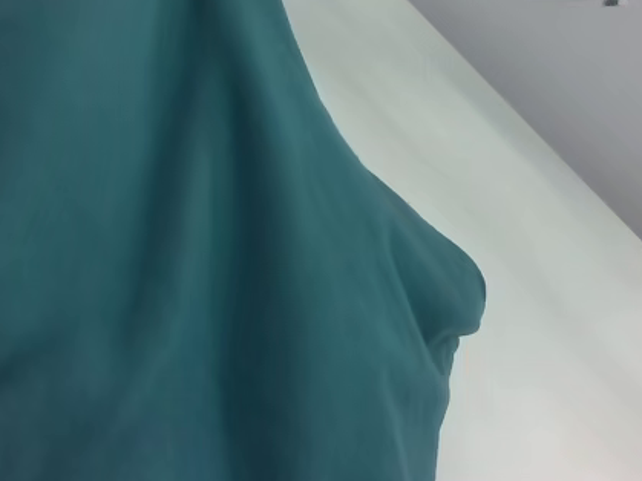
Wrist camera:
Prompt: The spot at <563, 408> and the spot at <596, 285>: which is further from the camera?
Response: spot at <596, 285>

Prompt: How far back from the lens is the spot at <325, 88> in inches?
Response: 19.8

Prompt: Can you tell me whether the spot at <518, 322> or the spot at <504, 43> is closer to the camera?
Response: spot at <518, 322>

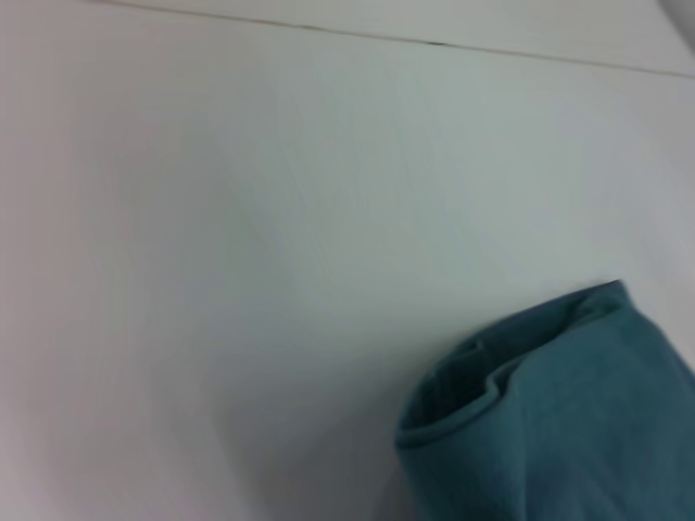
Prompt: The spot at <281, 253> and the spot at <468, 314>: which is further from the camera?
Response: spot at <468, 314>

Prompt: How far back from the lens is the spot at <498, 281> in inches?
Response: 14.2

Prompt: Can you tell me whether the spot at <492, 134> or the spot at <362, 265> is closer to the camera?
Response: spot at <362, 265>

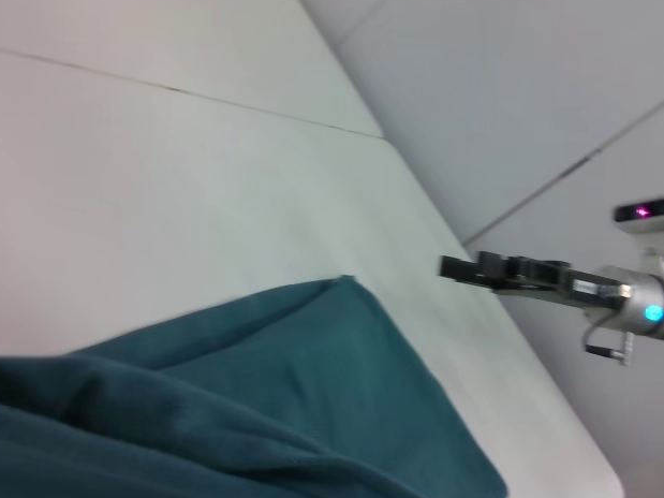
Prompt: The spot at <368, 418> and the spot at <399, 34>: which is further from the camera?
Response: spot at <399, 34>

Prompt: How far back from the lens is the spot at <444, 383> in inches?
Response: 25.6

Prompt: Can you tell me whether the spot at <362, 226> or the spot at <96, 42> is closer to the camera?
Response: spot at <96, 42>

